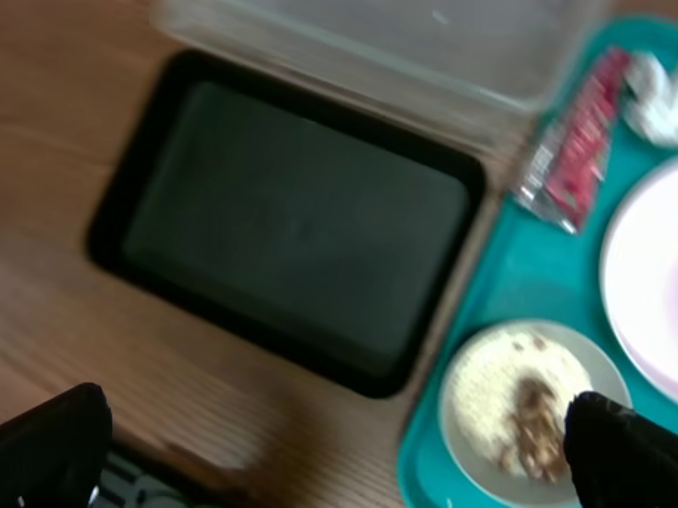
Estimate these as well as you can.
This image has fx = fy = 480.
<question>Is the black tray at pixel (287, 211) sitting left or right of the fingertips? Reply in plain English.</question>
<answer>Pretty sure it's left.</answer>
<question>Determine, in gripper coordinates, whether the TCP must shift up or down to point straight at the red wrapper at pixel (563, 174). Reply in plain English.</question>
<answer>Move down.</answer>
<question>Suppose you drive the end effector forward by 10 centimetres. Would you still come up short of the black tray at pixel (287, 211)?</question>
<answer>yes</answer>
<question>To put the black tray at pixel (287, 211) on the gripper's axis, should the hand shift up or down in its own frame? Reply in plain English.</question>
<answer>Go down.</answer>
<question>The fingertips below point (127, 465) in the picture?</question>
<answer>No.</answer>
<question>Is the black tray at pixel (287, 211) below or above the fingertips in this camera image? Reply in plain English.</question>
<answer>In the camera image, the black tray at pixel (287, 211) is above the fingertips.</answer>
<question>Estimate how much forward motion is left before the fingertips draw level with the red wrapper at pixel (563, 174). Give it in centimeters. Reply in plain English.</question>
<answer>That'd be 26.0 centimetres.</answer>
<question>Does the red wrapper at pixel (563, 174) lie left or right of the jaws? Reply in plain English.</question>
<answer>Right!</answer>
